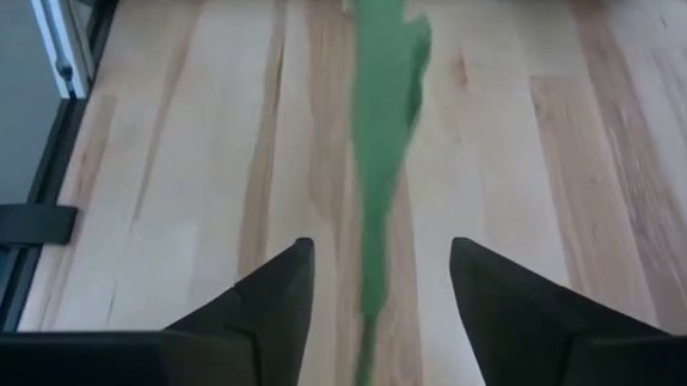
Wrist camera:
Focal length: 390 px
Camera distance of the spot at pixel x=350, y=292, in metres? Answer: 0.224m
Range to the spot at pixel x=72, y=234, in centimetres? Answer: 24.4cm
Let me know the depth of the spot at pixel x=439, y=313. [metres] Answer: 0.217m
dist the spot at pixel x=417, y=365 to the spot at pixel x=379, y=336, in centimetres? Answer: 2.5cm
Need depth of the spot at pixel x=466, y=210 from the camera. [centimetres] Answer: 23.8cm
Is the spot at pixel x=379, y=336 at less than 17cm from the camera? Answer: No
